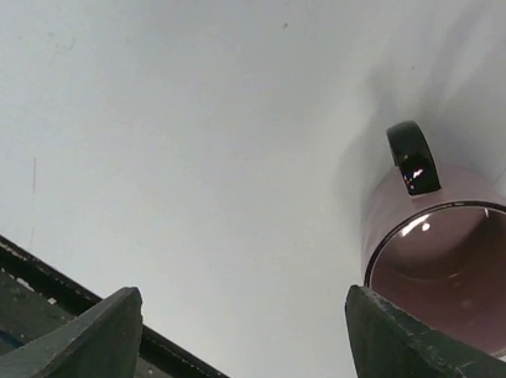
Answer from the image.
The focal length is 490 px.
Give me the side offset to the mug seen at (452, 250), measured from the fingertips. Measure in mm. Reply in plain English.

From here, 131 mm right.

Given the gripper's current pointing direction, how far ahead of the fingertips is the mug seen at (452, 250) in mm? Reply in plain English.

106 mm or so.

